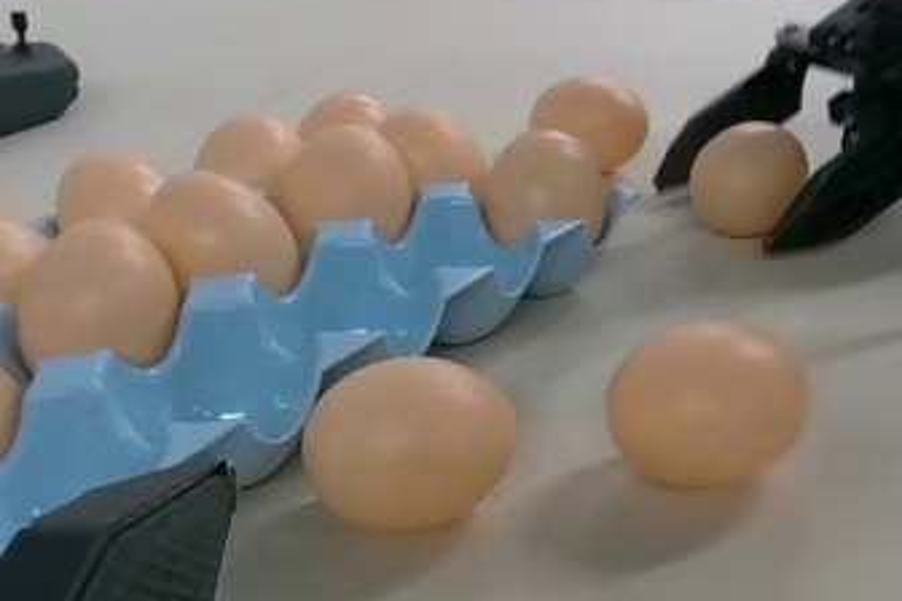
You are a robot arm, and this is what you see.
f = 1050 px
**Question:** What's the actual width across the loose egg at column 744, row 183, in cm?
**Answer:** 3.6 cm

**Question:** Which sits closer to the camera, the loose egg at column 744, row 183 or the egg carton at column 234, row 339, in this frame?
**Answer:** the egg carton

